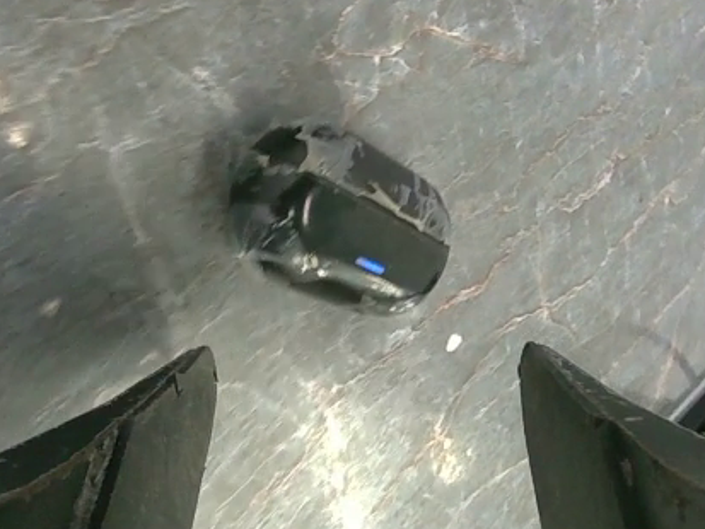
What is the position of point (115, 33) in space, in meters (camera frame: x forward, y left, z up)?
(0.132, 0.046, 0.045)

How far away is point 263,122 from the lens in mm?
159

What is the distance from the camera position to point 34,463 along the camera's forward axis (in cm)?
8.6

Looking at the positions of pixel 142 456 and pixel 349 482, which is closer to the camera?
pixel 142 456

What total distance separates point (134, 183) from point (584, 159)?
18.1cm

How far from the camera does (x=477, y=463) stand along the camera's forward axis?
262 mm

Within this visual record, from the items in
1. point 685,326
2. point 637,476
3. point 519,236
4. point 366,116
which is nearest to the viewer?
point 637,476

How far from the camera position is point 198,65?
0.475 ft

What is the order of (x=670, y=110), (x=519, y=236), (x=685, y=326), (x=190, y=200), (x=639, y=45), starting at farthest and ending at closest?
(x=685, y=326), (x=670, y=110), (x=639, y=45), (x=519, y=236), (x=190, y=200)

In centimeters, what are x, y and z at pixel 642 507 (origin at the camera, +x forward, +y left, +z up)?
(8.3, -3.7, -3.1)

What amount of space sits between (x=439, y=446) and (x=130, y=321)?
0.134 meters

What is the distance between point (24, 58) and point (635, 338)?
30.5 cm

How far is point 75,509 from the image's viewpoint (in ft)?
0.260

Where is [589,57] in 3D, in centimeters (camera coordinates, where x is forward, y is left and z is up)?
(24.4, -8.7, 7.6)

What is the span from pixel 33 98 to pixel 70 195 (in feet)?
0.063

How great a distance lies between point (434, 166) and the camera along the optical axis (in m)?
0.202

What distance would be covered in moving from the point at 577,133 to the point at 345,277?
5.47 inches

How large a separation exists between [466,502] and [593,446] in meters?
0.176

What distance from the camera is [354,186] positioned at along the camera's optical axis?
5.86 inches

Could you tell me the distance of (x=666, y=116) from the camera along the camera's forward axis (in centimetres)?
29.8

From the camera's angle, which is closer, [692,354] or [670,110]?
[670,110]

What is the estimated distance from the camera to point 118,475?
9.2 centimetres

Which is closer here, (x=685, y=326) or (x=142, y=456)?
(x=142, y=456)
